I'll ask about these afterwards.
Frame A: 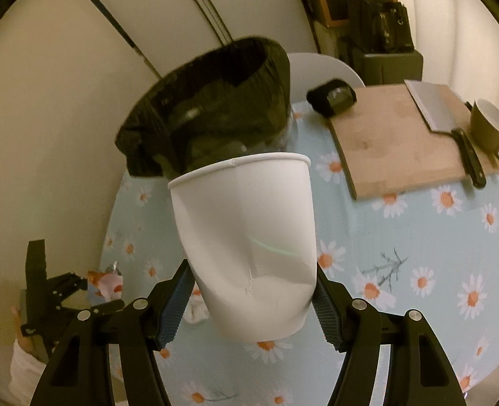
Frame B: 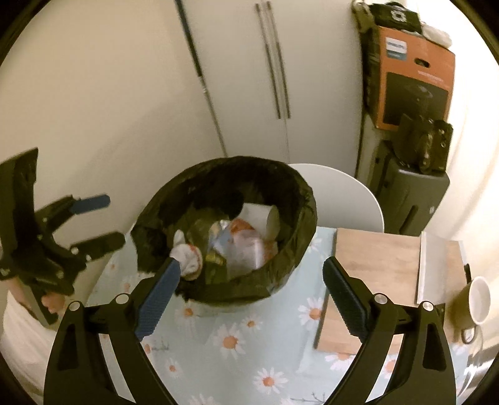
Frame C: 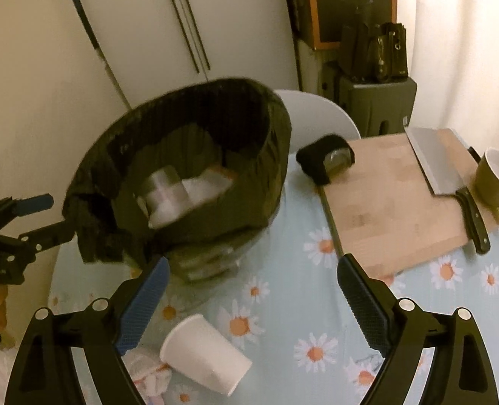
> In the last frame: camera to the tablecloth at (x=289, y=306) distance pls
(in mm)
272mm
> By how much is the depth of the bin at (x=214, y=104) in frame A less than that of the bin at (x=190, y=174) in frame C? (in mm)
214mm
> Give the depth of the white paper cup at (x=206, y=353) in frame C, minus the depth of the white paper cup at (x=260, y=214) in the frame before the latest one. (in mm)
-131mm
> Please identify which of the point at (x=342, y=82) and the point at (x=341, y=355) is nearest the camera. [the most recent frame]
The point at (x=341, y=355)
